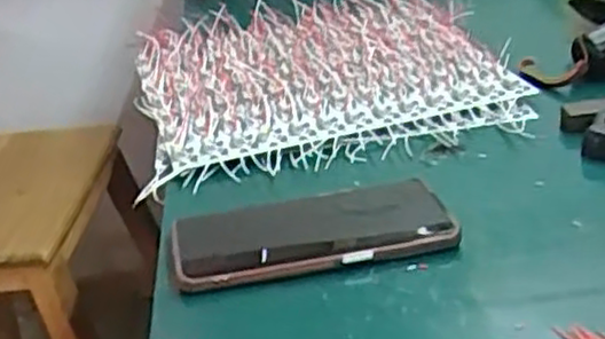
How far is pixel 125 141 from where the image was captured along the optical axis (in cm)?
134.7

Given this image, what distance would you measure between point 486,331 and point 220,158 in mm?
250

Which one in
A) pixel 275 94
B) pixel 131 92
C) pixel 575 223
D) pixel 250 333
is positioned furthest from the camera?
pixel 131 92

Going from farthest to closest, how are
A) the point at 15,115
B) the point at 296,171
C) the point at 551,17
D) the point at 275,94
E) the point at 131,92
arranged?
the point at 15,115 > the point at 131,92 > the point at 551,17 > the point at 275,94 > the point at 296,171

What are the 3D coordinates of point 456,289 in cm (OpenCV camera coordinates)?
(8.2, 6.4, 43.3)

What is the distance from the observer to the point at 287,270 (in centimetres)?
44.9

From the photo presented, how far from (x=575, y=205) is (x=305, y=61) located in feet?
0.930

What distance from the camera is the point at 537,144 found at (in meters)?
0.579

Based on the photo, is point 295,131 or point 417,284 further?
point 295,131

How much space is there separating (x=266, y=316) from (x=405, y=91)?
27.3cm

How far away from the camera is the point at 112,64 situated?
4.235 feet

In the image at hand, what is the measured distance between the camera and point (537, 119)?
1.973 feet

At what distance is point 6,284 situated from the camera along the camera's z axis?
3.132 ft

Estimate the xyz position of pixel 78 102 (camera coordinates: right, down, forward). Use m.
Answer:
(-0.382, -0.115, 1.393)

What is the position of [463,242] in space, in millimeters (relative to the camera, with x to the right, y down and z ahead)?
(93, 42, 467)

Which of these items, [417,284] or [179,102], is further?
[179,102]

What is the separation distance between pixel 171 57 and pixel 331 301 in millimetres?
370

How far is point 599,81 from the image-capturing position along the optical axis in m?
0.642

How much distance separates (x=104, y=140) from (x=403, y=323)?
80.5 cm

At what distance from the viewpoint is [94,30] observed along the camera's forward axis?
125.6 centimetres

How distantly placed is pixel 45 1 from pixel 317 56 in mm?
752

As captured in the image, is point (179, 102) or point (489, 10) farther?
point (489, 10)

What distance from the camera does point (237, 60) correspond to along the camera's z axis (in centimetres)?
72.3
